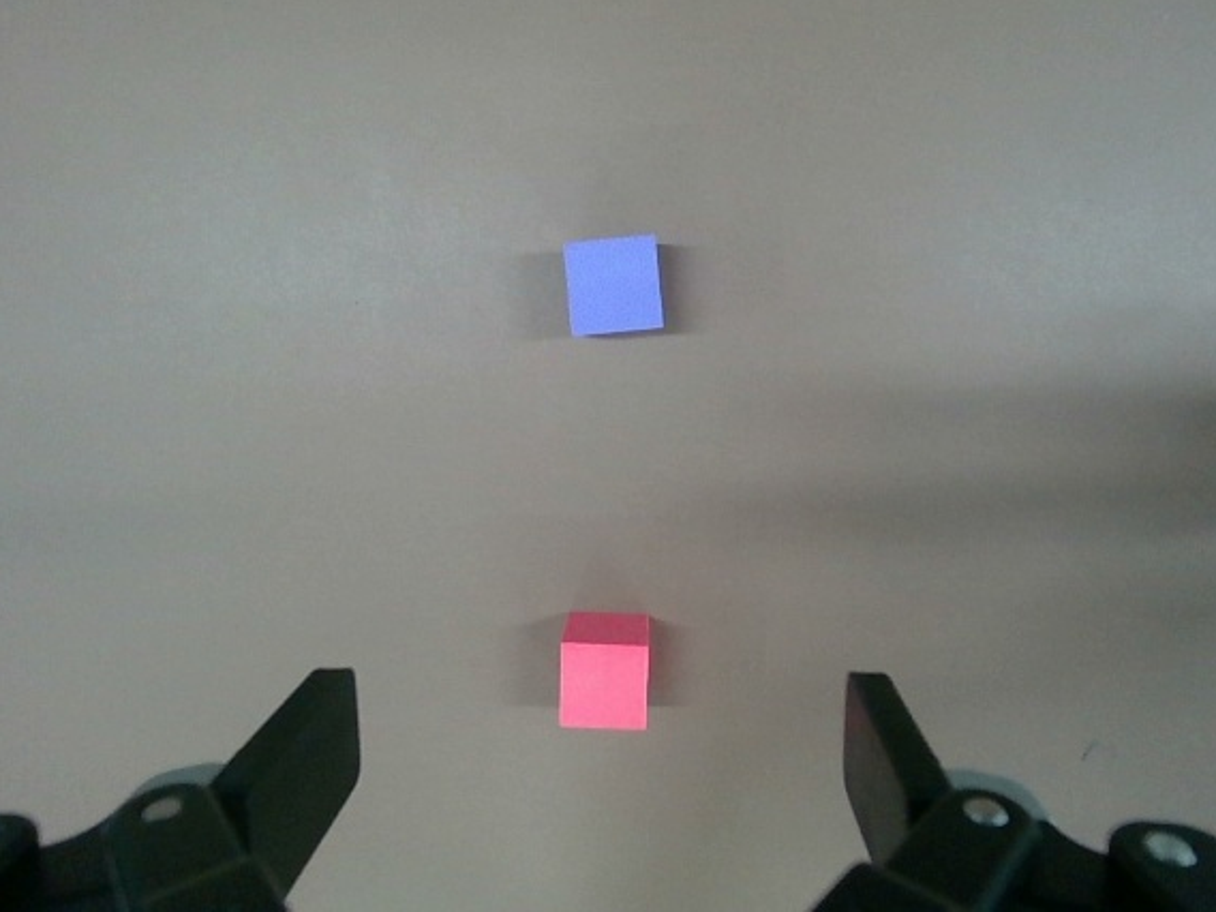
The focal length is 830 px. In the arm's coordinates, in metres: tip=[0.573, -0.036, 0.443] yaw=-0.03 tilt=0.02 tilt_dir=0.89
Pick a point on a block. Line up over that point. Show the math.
Block: pixel (606, 645)
Going straight down, the gripper lands at: (633, 447)
Error right in the image ≈ -0.021 m
Error up in the image ≈ -0.130 m
Image right, in the arm's axes = (cos(yaw), sin(yaw)) = (cos(-0.03), sin(-0.03)) = (1.000, -0.030)
Image up, in the arm's axes = (-sin(yaw), cos(yaw)) = (0.030, 1.000)
Move = error right * image right + error up * image up = -0.021 * (1.000, -0.030) + (-0.130) * (0.030, 1.000) = (-0.025, -0.129) m
New position = tip + move = (0.573, -0.036) + (-0.025, -0.129) = (0.548, -0.165) m
Length of the move = sqrt((-0.025)^2 + (-0.129)^2) = 0.131 m
Lined up already (within 0.02 m)? 0.131 >= 0.02, so no
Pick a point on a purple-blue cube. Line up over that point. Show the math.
Purple-blue cube: pixel (611, 270)
Going straight down, the gripper lands at: (633, 447)
Error right in the image ≈ -0.011 m
Error up in the image ≈ 0.123 m
Image right, in the arm's axes = (cos(yaw), sin(yaw)) = (cos(-0.03), sin(-0.03)) = (1.000, -0.030)
Image up, in the arm's axes = (-sin(yaw), cos(yaw)) = (0.030, 1.000)
Move = error right * image right + error up * image up = -0.011 * (1.000, -0.030) + 0.123 * (0.030, 1.000) = (-0.007, 0.123) m
New position = tip + move = (0.573, -0.036) + (-0.007, 0.123) = (0.566, 0.087) m
Length of the move = sqrt((-0.007)^2 + 0.123^2) = 0.123 m
Lined up already (within 0.02 m)? 0.123 >= 0.02, so no
